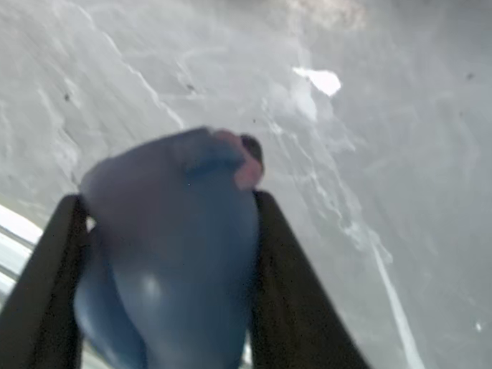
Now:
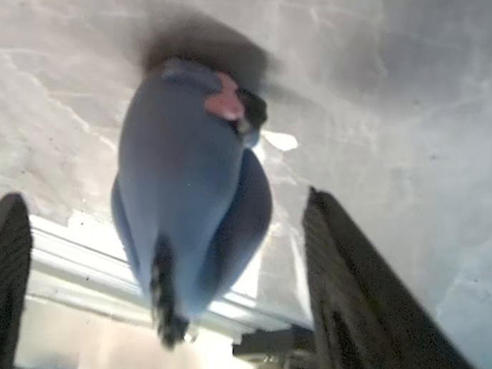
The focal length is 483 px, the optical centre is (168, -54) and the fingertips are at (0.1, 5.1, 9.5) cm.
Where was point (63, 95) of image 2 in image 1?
[133, 57]
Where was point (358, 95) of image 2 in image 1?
[374, 2]
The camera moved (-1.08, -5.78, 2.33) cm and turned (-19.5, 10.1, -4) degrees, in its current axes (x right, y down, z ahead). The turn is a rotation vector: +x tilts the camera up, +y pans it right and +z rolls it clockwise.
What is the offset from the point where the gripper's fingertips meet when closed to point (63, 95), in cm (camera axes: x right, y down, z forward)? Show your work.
Same point in image 1: (133, 57)
Lens distortion: small
Corrected for the turn = (133, 57) rotated by (19.5, -10.1, 4) degrees = (44, -115)
Shift in y = -115 - 95 = -210 px
Pixels from centre = -115 - (-54) = -61 px
Depth = (focal length × move down - pixels from centre × move ahead) / shift = (483 × (-5.78) - (-61) × 2.33) / (-210) = (-2791.74 - (-142.13)) / (-210) = -2649.61 / (-210) = 12.6 cm
Right of the camera ≈ -2.7 cm
Down from the camera ≈ 3.6 cm
Offset = (right, down, depth) - fingertips = (-2.7, 3.6, 12.6) - (0.1, 5.1, 9.5) = (-2.8, -1.5, 3.1) cm
Would closing now pinch that exact spot? no
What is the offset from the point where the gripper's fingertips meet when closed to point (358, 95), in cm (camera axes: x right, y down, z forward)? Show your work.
Same point in image 1: (374, 2)
Lens distortion: small
Corrected for the turn = (374, 2) rotated by (19.5, -10.1, 4) degrees = (283, -152)
Shift in y = -152 - 95 = -247 px
Pixels from centre = -152 - (-54) = -98 px
Depth = (focal length × move down - pixels from centre × move ahead) / shift = (483 × (-5.78) - (-98) × 2.33) / (-247) = (-2791.74 - (-228.34)) / (-247) = -2563.4 / (-247) = 10.4 cm
Right of the camera ≈ 4.1 cm
Down from the camera ≈ 3.0 cm
Offset = (right, down, depth) - fingertips = (4.1, 3.0, 10.4) - (0.1, 5.1, 9.5) = (4.0, -2.1, 0.9) cm
Would closing now pinch that exact spot? no
